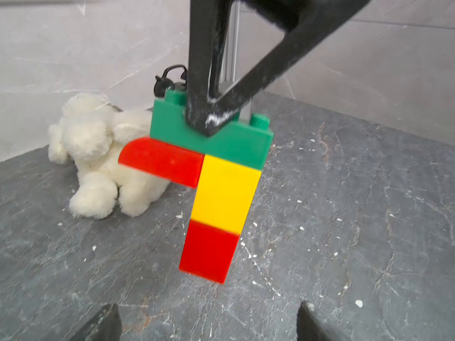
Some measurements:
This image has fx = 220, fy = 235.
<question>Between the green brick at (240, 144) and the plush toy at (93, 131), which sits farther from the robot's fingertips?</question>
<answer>the plush toy</answer>
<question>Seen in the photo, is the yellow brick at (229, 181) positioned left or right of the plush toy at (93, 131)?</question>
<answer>right</answer>
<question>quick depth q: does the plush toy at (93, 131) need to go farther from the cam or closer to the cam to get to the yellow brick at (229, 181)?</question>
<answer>closer</answer>
